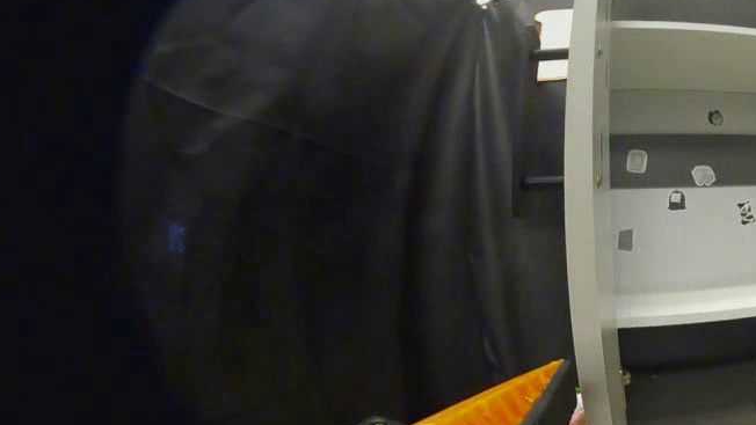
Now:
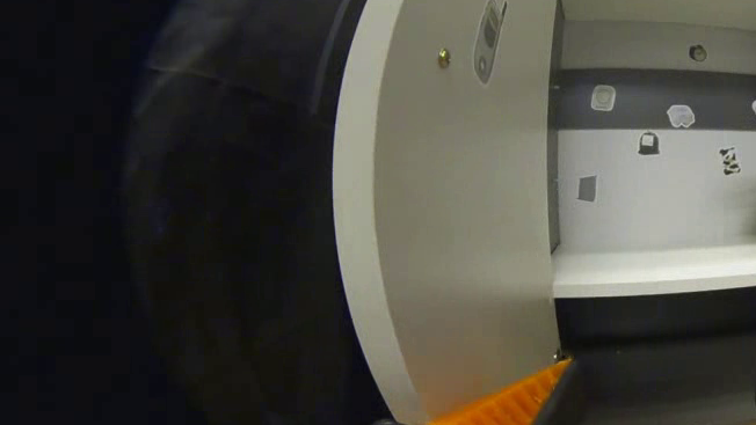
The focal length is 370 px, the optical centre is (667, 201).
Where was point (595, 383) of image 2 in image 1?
[643, 398]
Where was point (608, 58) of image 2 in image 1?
[640, 125]
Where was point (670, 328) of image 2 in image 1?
[699, 356]
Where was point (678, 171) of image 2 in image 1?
[703, 223]
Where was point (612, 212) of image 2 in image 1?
[649, 259]
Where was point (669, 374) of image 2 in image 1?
[702, 393]
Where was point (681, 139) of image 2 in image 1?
[703, 195]
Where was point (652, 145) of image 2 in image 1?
[679, 201]
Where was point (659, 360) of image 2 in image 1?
[692, 382]
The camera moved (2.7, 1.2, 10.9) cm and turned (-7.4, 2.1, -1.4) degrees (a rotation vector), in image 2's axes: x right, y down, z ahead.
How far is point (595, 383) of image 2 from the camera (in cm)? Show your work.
Match in image 1: (643, 398)
Lens distortion: too large to triangulate
Depth by eye ≈ 44.1 cm
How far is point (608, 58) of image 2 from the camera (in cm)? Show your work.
Match in image 1: (640, 125)
Lens distortion: too large to triangulate
Depth by eye ≈ 62.0 cm
